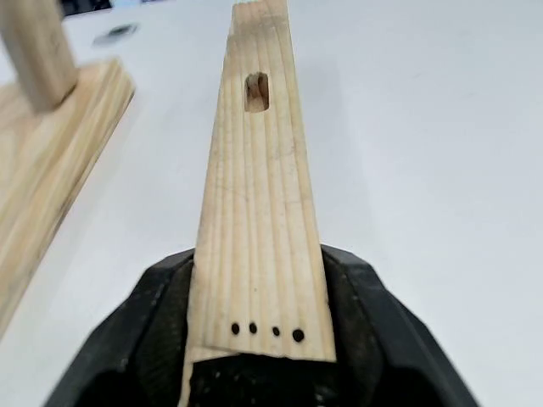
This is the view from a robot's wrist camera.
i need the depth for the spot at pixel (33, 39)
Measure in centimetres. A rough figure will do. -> Roughly 15 centimetres
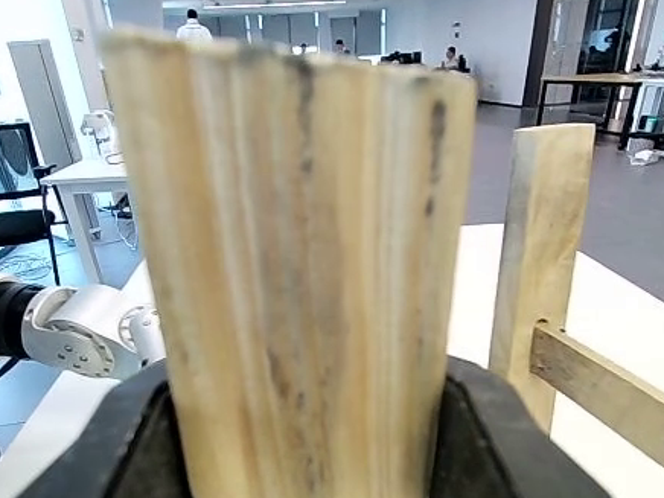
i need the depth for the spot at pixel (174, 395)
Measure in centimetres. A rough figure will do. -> Roughly 7 centimetres
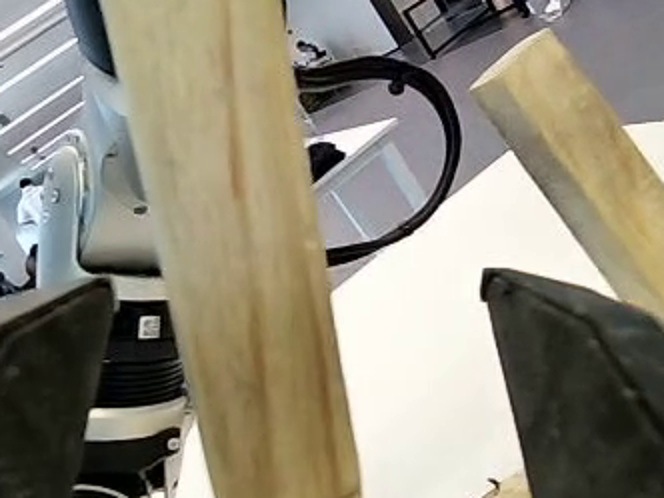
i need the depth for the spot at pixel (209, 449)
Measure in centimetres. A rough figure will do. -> Roughly 9 centimetres
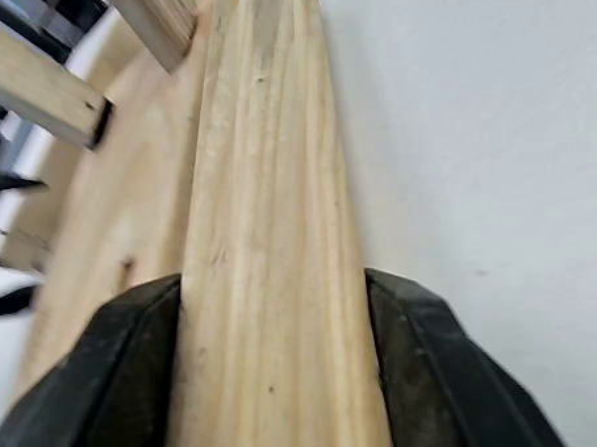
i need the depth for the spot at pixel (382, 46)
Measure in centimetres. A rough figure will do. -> Roughly 16 centimetres
